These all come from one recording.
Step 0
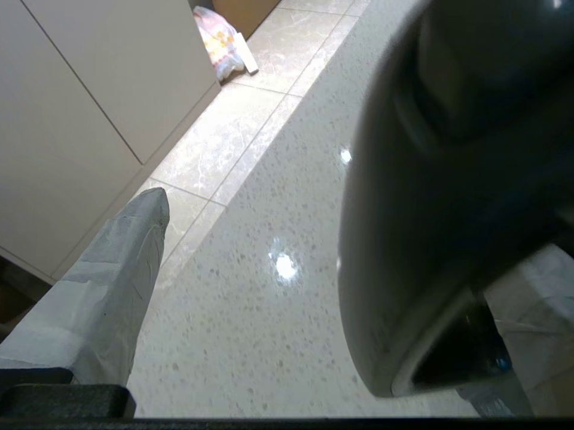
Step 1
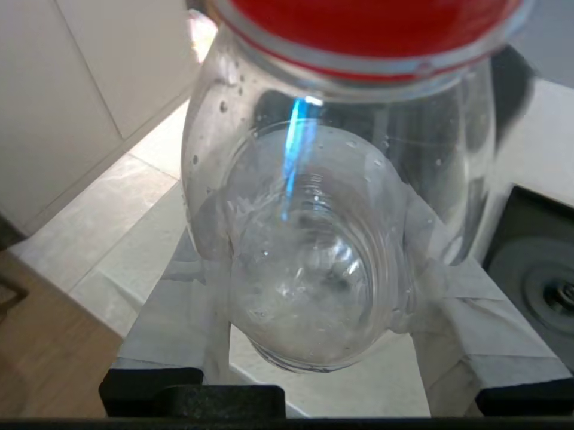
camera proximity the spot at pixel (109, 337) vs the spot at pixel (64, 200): The spot at pixel (109, 337).
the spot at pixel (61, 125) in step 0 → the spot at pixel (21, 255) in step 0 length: 42.0 cm.
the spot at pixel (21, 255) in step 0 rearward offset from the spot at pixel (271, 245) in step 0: 87.7 cm.
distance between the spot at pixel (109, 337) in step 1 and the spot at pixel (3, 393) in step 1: 32.7 cm.
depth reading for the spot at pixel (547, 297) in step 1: 38.6 cm.
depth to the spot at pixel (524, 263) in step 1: 41.1 cm.
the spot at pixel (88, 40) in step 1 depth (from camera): 132.0 cm.
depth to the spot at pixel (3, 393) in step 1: 111.7 cm.
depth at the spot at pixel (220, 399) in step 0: 23.5 cm.
